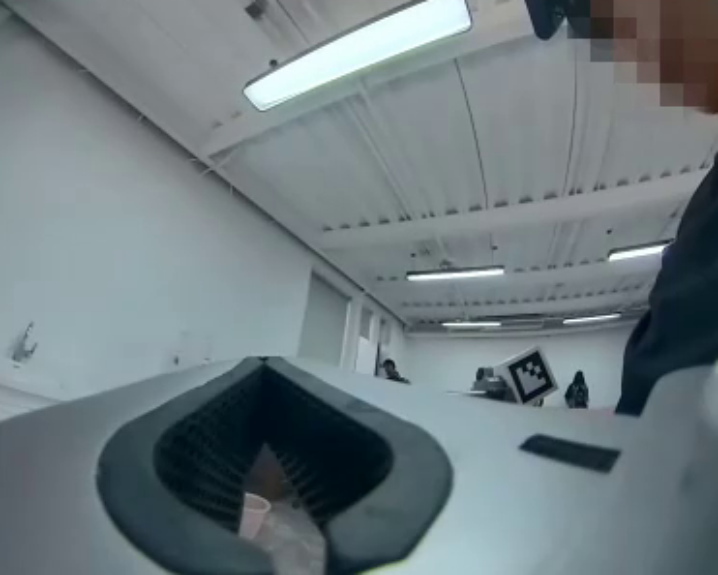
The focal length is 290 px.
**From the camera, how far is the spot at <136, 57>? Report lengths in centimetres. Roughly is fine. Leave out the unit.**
123

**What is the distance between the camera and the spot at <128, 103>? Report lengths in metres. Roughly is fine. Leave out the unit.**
1.49

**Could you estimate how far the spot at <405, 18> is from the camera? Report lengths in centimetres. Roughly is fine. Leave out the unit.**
93

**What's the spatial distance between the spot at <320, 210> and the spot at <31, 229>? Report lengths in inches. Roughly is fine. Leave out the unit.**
108

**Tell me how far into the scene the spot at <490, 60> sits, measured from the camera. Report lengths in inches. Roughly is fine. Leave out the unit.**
58

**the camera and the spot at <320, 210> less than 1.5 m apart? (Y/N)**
N

